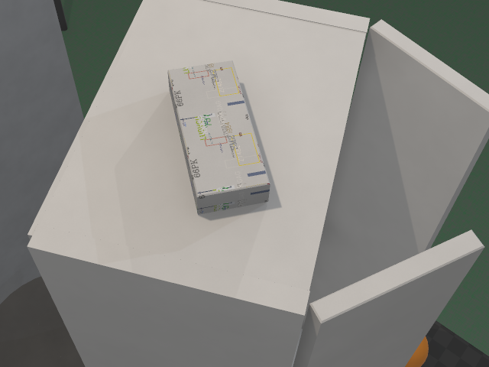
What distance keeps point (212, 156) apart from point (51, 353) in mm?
681

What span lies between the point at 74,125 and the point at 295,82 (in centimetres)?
102.2

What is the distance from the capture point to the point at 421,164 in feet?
1.95

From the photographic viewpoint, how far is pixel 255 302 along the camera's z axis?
1.350 ft

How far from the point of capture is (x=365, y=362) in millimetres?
540

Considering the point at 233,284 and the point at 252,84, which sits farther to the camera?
the point at 252,84

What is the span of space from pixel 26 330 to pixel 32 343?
0.92 inches

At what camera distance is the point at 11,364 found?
999mm

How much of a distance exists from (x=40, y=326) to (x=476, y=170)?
158.0 cm

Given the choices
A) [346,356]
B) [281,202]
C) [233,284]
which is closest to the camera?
[233,284]

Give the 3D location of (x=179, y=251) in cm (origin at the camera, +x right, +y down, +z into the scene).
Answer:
(-4.0, 4.2, 42.9)

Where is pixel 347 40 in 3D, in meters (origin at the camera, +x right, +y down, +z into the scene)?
(0.079, -0.110, 0.534)

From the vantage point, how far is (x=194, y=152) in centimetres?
44.4

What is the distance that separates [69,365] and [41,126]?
53.8 cm

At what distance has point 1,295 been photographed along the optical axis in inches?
62.31

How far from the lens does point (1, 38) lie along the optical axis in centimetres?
114.5

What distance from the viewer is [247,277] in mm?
420

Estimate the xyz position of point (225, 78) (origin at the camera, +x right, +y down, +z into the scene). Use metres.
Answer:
(-0.013, -0.073, 0.479)

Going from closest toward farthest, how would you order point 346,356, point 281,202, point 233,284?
1. point 233,284
2. point 281,202
3. point 346,356

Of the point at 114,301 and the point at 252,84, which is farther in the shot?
the point at 252,84

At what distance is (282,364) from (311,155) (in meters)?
0.15

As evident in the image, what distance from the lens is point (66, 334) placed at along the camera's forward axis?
40.53 inches
